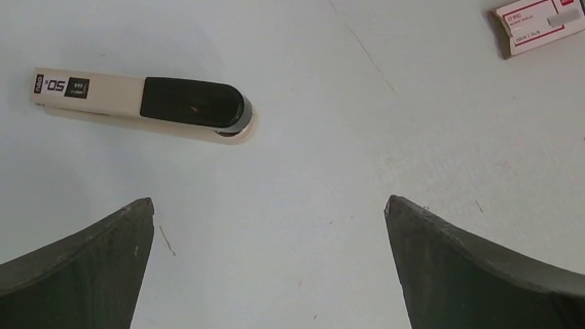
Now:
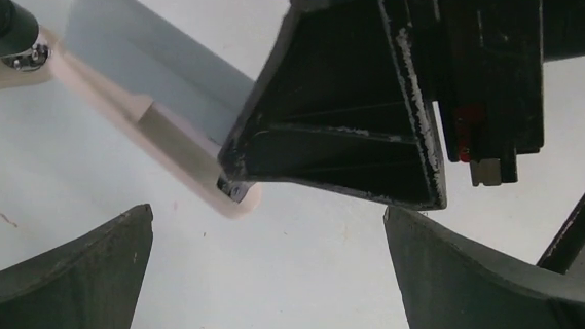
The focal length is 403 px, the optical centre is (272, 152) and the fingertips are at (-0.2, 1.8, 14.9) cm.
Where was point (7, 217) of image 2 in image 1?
[170, 245]
